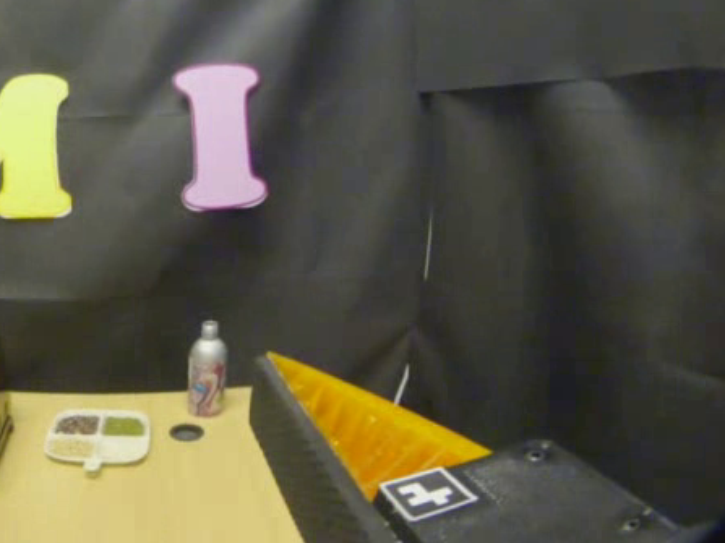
- Not the pixel distance, the real one: how far is the dark round cap at [185, 431] from the small metal bottle at [208, 370]? A rough figure will do.
- 12cm
- What's the additional depth of the point at [5, 125] compared with the point at [283, 538]? A rough figure will do.
- 15cm
- From the camera, how far is the dark round cap at [185, 431]? A rough figure will do.
- 77cm
- How far away from the viewer does the point at [534, 331] sit? A rough figure will do.
- 85cm
- Judging from the image, how far is the point at [143, 376] from the point at [526, 362]? A rough figure will do.
- 71cm
